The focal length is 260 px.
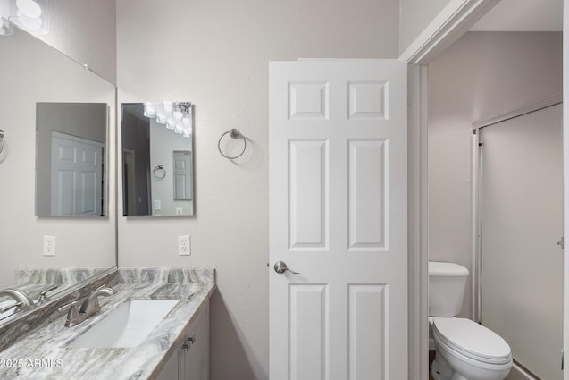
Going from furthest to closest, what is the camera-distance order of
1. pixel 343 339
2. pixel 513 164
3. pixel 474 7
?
pixel 513 164 > pixel 343 339 > pixel 474 7

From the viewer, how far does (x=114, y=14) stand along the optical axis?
1566 millimetres

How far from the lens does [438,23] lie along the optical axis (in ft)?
3.76

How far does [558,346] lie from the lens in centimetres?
179

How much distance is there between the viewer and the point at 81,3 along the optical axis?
1361mm

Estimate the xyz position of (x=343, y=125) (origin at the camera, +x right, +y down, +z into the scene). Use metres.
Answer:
(0.32, -0.35, 1.40)

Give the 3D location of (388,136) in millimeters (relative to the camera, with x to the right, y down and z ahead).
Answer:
(567, -294, 1402)

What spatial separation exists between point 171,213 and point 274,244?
68 centimetres

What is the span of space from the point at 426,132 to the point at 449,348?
1388 millimetres

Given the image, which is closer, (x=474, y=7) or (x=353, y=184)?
(x=474, y=7)

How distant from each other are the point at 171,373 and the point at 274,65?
4.94 feet

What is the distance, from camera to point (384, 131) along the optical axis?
4.60 feet

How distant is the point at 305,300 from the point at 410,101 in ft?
4.15

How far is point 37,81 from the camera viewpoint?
3.51 ft

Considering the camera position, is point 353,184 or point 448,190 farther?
point 448,190

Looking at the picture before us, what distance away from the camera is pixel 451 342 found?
1.66 metres

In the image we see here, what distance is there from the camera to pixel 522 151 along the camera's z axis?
2015 millimetres

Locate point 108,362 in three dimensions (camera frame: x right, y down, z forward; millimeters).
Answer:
(-568, 556, 826)

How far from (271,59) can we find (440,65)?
1564 mm

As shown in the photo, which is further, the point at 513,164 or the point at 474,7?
the point at 513,164

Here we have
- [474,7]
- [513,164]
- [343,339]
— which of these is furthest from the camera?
[513,164]

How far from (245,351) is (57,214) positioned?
50.3 inches

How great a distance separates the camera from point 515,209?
6.72 feet
